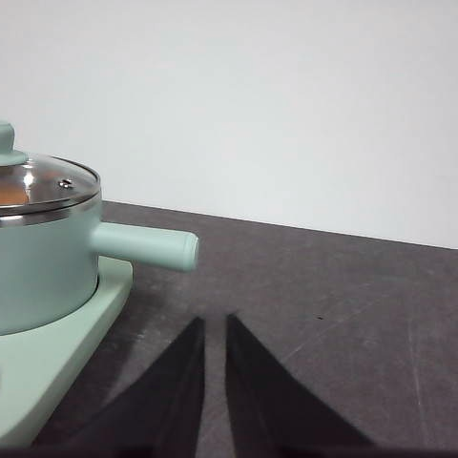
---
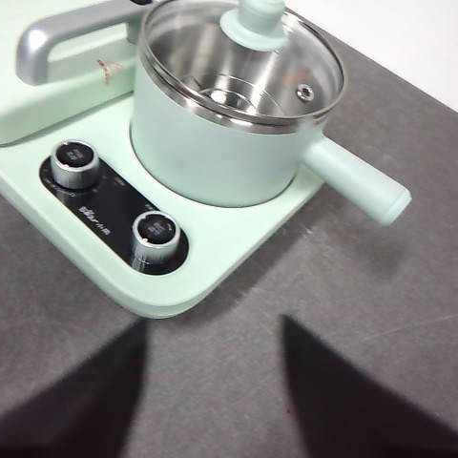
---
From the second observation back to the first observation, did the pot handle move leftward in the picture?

yes

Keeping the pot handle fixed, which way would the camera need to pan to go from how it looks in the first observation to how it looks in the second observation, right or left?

left

